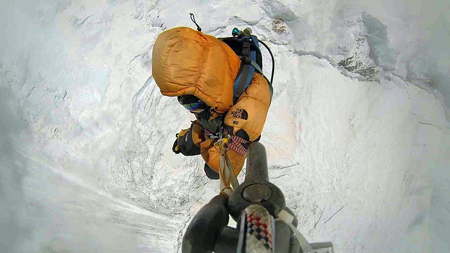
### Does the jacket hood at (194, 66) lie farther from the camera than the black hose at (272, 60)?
no

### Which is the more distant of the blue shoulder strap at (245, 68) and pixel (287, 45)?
pixel (287, 45)

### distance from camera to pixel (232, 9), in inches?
108.4 inches

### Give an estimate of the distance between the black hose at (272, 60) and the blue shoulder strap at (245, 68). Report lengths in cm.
40.6 centimetres

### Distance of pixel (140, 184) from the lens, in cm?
274.9 centimetres

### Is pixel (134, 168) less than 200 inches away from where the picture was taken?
yes

